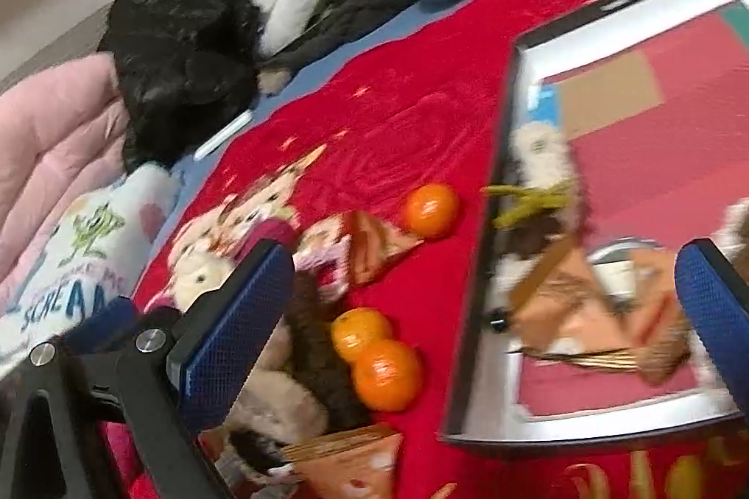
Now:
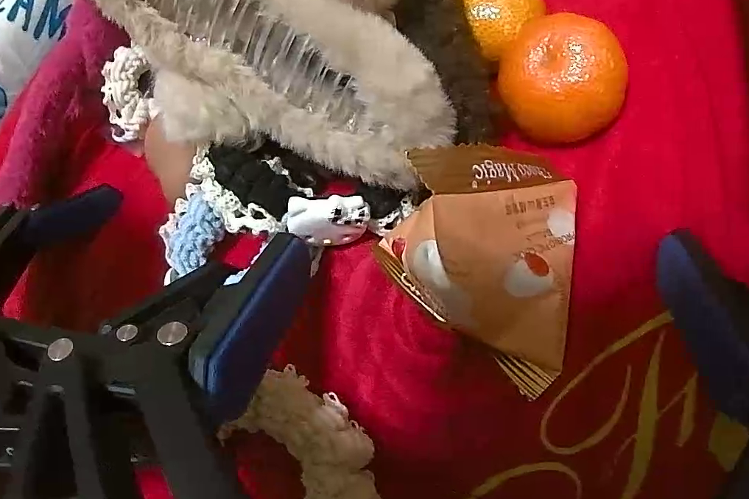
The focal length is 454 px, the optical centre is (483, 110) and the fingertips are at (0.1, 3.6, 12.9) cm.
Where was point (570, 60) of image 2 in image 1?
[379, 373]
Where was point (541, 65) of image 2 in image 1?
[367, 378]
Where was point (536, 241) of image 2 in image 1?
[359, 473]
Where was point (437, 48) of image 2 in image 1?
[316, 377]
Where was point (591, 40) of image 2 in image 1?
[389, 359]
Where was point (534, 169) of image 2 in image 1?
[364, 436]
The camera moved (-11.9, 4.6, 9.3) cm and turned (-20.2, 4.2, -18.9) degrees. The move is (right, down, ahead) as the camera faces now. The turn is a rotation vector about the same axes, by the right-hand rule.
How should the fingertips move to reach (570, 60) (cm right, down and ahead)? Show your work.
Match in image 1: (379, 373)
Lens distortion: too large to triangulate
Estimated depth ≈ 12.4 cm
Right of the camera = (x - centre x) × depth / focal length = (570 - 483) × 12.4 / 454 = 2.4 cm
Down from the camera = (y - centre y) × depth / focal length = (60 - 110) × 12.4 / 454 = -1.4 cm
From the fingertips = (right, down, depth) - fingertips = (2.4, -1.4, 12.4) - (0.1, 3.6, 12.9) = (2.3, -5.0, -0.5) cm
Between the fingers? no
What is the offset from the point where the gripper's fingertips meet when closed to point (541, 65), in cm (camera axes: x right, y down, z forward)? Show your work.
Match in image 1: (367, 378)
Lens distortion: too large to triangulate
Estimated depth ≈ 12.7 cm
Right of the camera = (x - centre x) × depth / focal length = (541 - 483) × 12.7 / 454 = 1.6 cm
Down from the camera = (y - centre y) × depth / focal length = (65 - 110) × 12.7 / 454 = -1.3 cm
From the fingertips = (right, down, depth) - fingertips = (1.6, -1.3, 12.7) - (0.1, 3.6, 12.9) = (1.5, -4.9, -0.2) cm
Between the fingers? no
